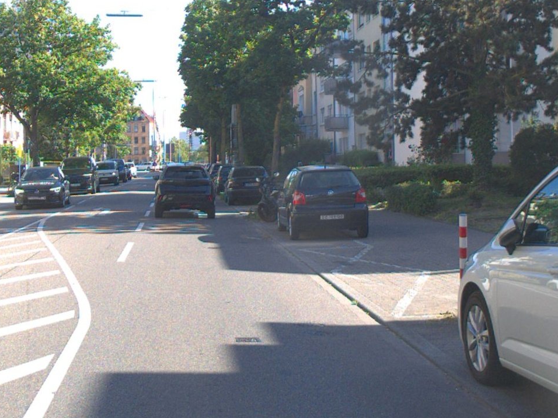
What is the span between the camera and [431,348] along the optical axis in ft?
26.6

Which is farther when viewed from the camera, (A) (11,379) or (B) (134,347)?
(B) (134,347)

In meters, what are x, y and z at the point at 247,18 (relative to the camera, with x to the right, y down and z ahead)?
(-0.88, -5.18, 26.65)

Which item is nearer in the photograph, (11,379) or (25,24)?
(11,379)

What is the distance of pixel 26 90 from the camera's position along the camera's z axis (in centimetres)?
5092

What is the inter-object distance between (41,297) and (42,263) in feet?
11.7

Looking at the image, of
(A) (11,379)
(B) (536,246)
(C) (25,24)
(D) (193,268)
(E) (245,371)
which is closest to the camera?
(B) (536,246)

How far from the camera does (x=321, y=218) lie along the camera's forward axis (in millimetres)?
19132

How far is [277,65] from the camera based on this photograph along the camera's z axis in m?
25.8

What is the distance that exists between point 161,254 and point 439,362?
9005 millimetres

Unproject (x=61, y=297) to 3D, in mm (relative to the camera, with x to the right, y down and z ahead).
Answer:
(-2517, 982, 10813)

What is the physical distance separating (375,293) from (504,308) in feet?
16.4

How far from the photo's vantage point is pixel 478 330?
7059 mm

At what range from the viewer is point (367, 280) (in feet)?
41.6

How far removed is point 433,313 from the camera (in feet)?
32.1

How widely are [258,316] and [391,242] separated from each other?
864 centimetres

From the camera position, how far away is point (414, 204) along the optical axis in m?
25.7

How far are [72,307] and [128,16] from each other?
111 feet

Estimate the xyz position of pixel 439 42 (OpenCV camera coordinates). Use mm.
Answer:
(4930, -4887, 29368)

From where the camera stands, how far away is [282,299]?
11.1 meters

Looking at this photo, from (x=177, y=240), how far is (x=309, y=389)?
1250 cm

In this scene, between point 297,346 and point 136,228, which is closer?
point 297,346

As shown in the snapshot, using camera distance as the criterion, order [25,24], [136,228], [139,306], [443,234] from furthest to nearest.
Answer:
[25,24] > [136,228] > [443,234] > [139,306]
